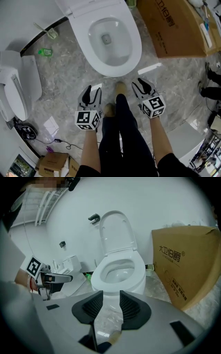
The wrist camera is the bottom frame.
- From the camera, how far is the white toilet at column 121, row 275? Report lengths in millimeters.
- 546 millimeters
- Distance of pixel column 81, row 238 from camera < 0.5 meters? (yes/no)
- no
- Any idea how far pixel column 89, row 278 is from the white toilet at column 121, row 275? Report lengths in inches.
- 24.1 inches
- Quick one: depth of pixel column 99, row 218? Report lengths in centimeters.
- 67.8 centimeters
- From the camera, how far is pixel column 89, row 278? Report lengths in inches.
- 35.0 inches
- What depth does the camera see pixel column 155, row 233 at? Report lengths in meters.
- 0.495 meters
